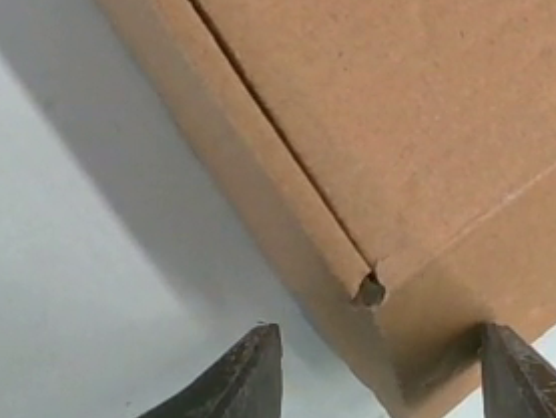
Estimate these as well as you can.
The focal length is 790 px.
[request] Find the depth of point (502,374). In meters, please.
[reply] approx. 0.119 m
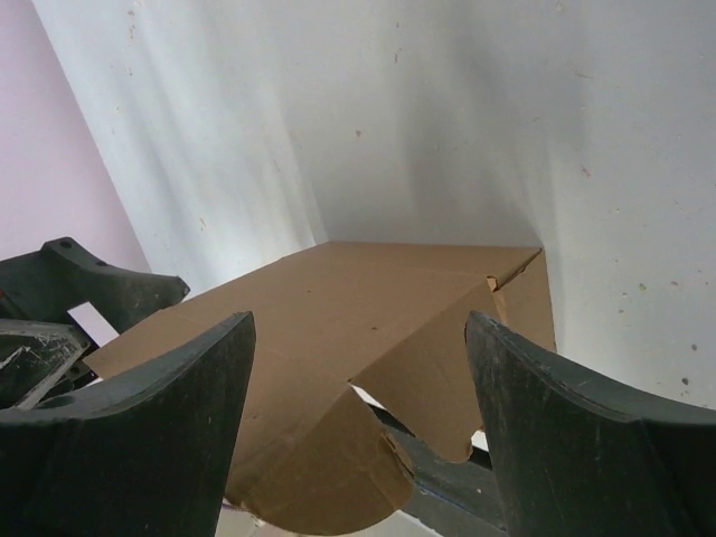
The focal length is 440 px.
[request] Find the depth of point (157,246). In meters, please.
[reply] approx. 0.707 m
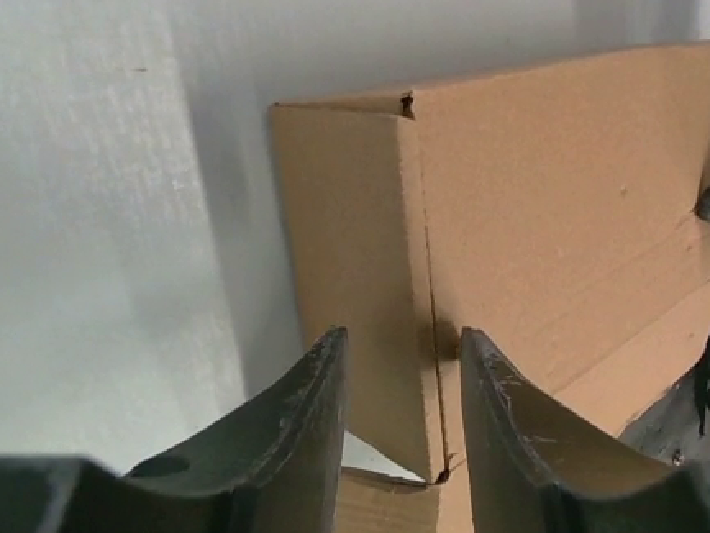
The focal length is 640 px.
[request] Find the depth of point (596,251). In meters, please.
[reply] approx. 0.175 m
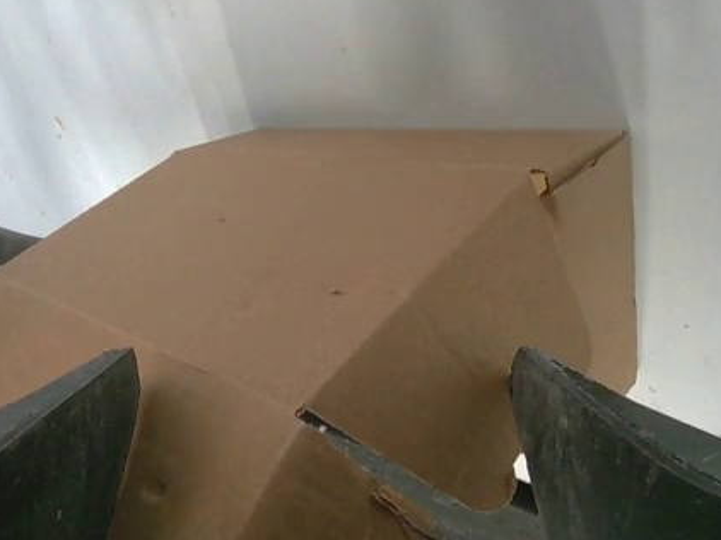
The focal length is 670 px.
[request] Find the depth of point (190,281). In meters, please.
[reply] approx. 0.187 m
